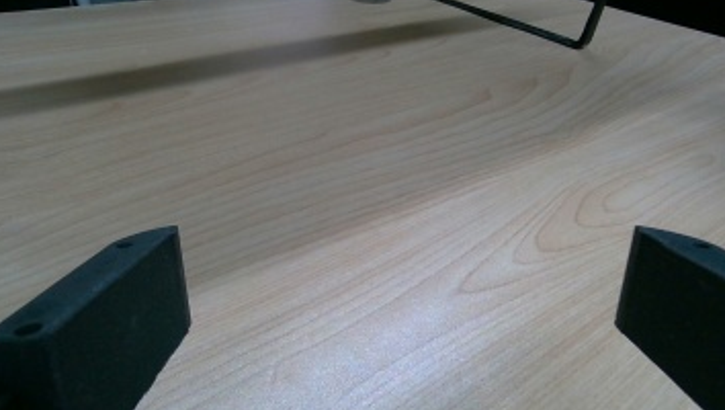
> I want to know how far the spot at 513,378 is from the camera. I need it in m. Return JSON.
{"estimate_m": 0.119}
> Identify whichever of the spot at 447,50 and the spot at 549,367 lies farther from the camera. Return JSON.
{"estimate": "spot at 447,50"}
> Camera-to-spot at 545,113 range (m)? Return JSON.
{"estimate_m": 0.254}
